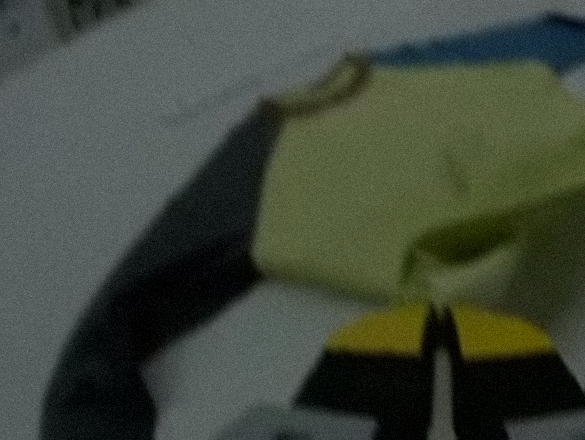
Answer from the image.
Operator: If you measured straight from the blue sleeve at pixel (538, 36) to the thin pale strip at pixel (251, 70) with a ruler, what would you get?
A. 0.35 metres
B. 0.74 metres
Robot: A
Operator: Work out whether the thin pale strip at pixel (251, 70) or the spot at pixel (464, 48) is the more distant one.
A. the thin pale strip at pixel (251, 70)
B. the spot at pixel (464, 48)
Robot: A
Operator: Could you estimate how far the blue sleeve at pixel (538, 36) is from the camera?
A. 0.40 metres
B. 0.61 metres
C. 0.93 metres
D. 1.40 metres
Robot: A
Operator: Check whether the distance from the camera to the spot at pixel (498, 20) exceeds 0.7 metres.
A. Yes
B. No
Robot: B
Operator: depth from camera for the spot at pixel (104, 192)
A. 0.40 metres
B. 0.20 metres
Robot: A
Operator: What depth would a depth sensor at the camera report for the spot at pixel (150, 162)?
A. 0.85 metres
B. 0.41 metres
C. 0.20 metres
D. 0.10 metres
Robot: B
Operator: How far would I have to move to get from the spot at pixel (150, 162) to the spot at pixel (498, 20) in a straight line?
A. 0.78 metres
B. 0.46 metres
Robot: B
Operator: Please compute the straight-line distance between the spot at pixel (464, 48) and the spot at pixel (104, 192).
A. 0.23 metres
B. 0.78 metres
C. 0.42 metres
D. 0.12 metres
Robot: C
